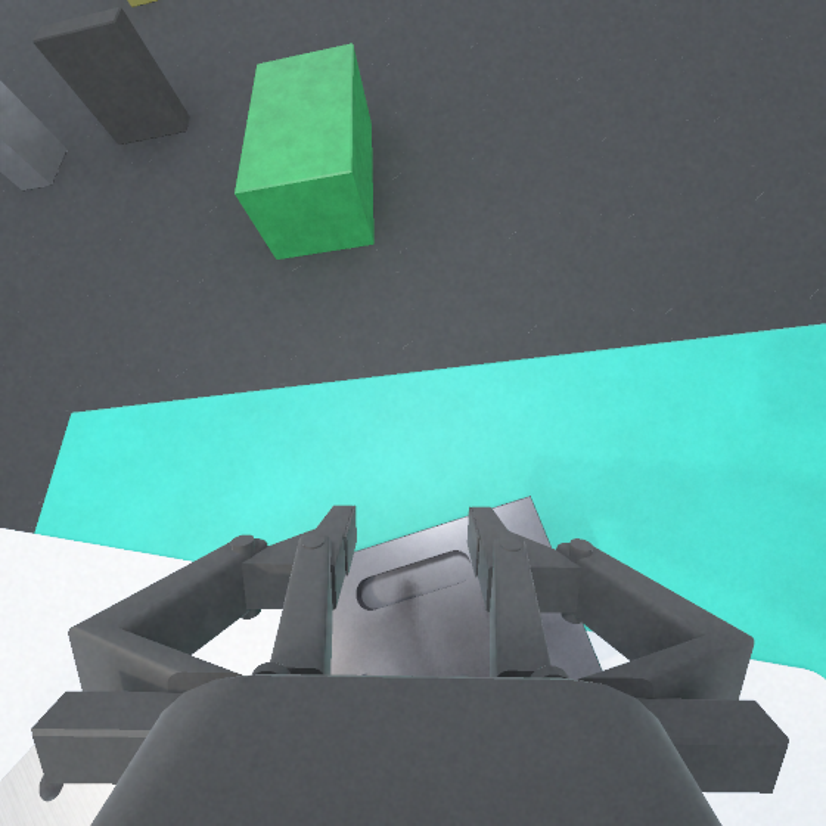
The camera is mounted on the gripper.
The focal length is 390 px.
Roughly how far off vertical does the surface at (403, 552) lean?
90 degrees
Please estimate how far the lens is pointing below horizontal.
66 degrees
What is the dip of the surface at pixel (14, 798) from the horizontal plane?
0 degrees
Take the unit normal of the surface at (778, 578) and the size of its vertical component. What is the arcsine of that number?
90 degrees
